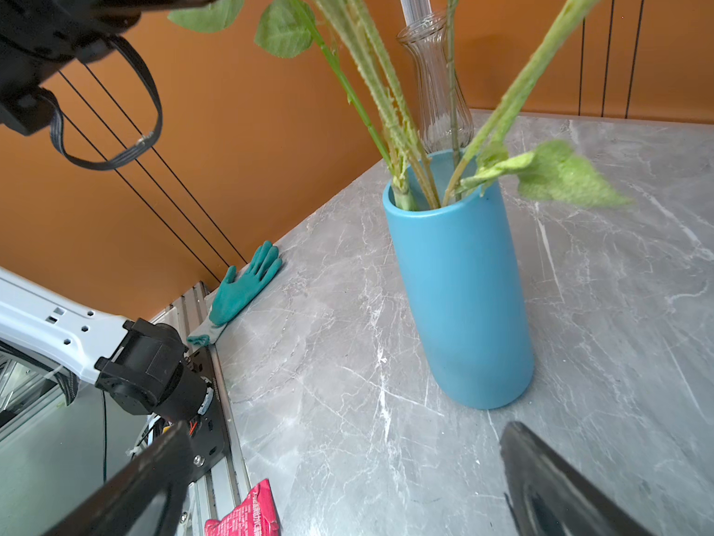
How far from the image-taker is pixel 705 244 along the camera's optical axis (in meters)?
0.329

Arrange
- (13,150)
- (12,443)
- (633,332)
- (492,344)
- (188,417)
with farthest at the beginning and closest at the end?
(12,443)
(13,150)
(188,417)
(633,332)
(492,344)

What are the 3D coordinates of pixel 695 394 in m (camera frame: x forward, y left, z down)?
(0.258, -0.265, 0.092)

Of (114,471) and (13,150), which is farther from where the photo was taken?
(13,150)

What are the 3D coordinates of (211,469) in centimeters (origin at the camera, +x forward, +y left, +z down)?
(38.2, 17.8, 22.9)

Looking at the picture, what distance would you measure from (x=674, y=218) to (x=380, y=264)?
13.79 inches

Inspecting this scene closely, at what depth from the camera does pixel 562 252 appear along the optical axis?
0.385 m

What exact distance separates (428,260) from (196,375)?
1.287 feet

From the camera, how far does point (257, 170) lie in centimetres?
67.5

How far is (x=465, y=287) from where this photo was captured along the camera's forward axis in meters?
0.207

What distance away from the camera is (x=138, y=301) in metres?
0.657

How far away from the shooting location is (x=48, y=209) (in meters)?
0.522

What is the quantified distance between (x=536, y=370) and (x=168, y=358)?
1.337 ft

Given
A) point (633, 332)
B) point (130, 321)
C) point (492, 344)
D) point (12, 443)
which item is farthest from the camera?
point (12, 443)

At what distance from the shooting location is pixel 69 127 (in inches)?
19.42

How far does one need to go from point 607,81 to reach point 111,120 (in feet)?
2.732

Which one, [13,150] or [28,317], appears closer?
[28,317]

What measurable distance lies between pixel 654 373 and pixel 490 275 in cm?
19.7

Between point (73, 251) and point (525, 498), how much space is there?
2.472ft

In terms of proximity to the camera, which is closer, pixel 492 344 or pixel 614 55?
pixel 492 344

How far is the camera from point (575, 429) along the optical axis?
27.2 cm

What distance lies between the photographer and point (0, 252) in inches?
20.26

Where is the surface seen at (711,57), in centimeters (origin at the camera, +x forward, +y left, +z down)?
(41.4, -45.8, -25.5)
